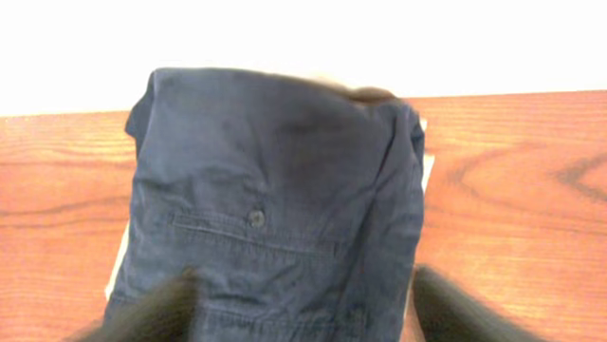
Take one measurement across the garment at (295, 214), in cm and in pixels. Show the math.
True span: about 24.3 cm
Edge pixels: (132, 196), (420, 228)
Apparent span = sqrt((420 - 132)^2 + (228 - 196)^2) = 290 px
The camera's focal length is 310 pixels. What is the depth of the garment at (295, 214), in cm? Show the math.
Depth = focal length * true span / apparent span = 310 * 24.3 / 290 = 26.0 cm
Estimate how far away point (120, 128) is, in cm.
39.1
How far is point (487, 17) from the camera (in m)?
0.243
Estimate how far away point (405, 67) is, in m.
0.305
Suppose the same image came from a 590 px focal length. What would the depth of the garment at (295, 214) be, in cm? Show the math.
Depth = focal length * true span / apparent span = 590 * 24.3 / 290 = 49.4 cm
